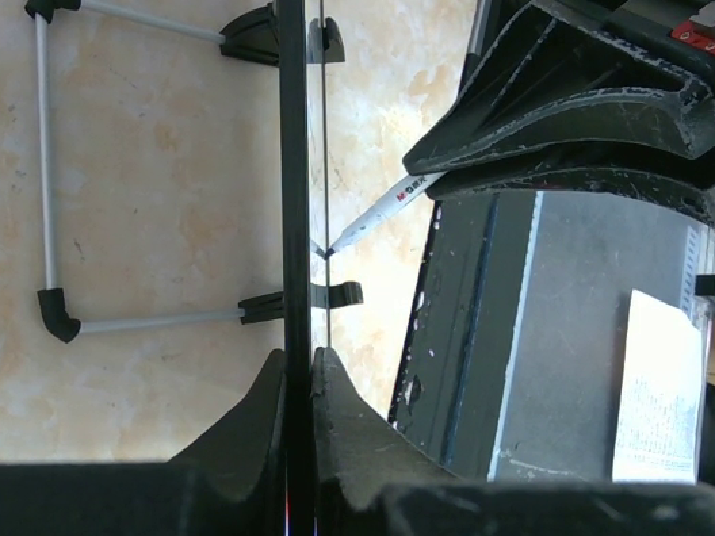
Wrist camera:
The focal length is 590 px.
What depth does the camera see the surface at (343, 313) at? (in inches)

14.6 inches

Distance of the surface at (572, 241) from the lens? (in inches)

22.7 inches

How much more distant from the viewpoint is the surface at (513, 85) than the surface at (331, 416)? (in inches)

5.1 inches

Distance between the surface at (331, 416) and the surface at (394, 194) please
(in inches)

7.0 inches

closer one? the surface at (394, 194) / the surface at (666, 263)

the surface at (394, 194)

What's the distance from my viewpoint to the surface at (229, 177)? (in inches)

12.4 inches

